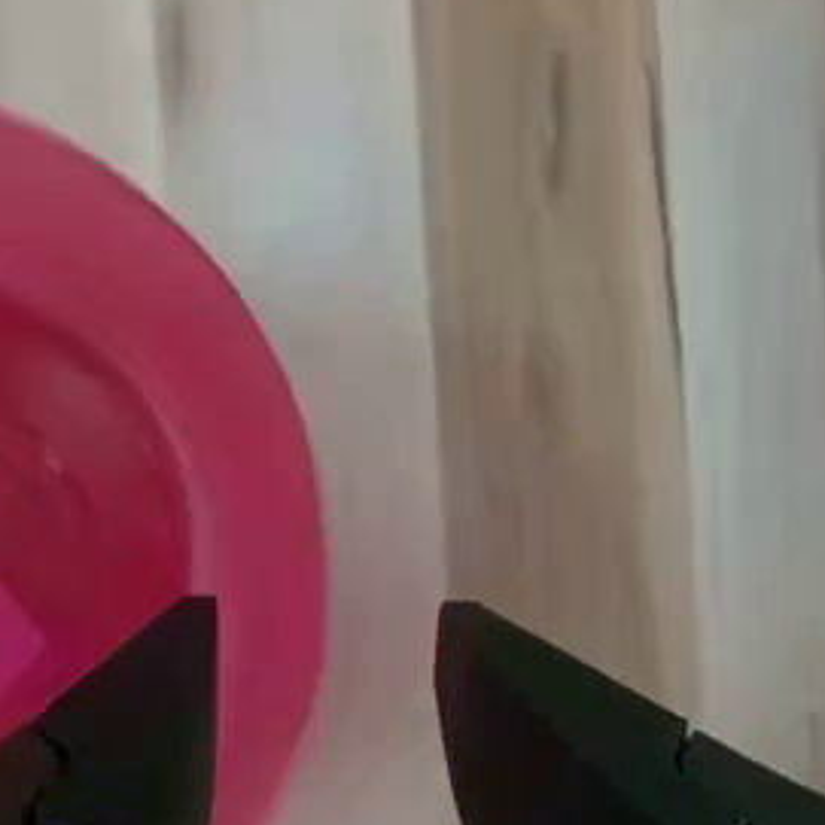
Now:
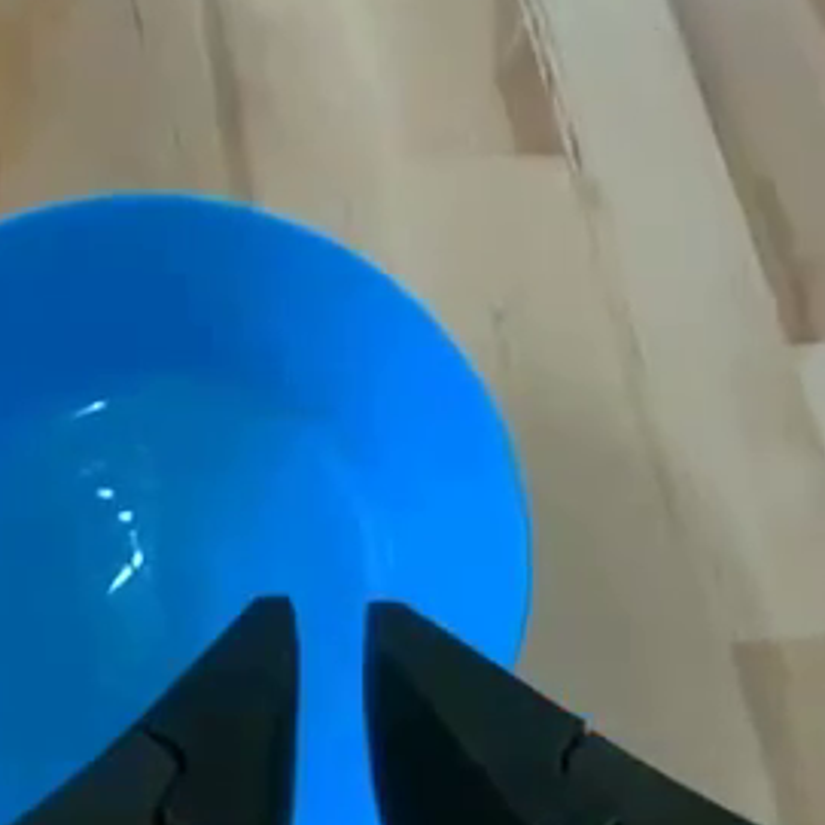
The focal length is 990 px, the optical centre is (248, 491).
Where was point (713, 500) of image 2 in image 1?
out of view
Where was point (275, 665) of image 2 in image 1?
on the gripper
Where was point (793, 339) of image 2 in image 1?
out of view
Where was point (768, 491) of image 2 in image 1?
out of view
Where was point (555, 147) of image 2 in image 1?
out of view
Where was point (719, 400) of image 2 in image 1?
out of view
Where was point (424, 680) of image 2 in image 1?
on the gripper
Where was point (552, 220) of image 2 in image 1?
out of view
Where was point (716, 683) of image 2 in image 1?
out of view
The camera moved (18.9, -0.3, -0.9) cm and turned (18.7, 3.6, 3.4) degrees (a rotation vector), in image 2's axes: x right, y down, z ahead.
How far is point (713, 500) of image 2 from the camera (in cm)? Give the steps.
In image 1: out of view, so can't triangulate
Estimated depth ≈ 22.3 cm
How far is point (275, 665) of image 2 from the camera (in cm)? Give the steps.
In image 1: it moves with the camera, so can't triangulate
Estimated depth ≈ 8.6 cm
